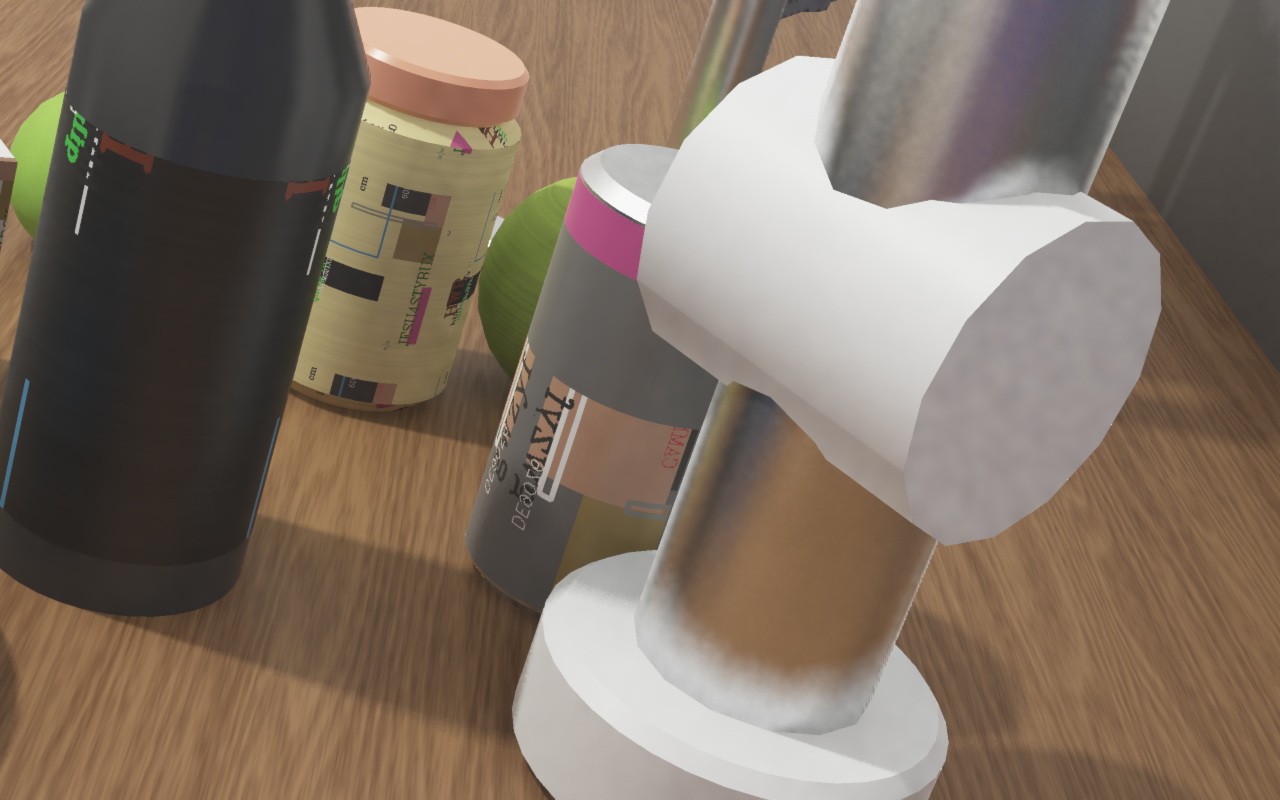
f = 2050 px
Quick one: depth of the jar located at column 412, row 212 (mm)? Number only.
606
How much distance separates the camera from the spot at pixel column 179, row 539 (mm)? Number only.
497
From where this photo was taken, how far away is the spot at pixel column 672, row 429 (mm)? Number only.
532
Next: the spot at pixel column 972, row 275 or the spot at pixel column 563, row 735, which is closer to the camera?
spot at pixel column 972, row 275
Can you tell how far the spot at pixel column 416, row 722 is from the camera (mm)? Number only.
499
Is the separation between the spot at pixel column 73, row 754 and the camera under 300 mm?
no
